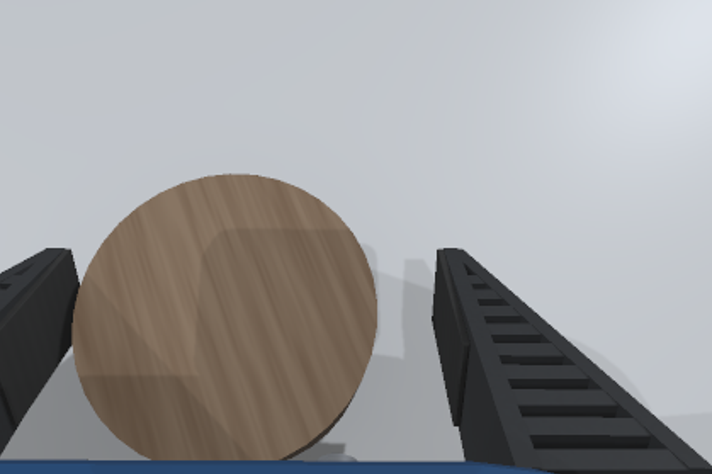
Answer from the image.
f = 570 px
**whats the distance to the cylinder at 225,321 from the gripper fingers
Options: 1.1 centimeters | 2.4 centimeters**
1.1 centimeters

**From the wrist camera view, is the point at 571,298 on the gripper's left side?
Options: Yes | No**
No

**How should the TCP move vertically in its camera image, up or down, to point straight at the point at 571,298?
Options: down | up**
down

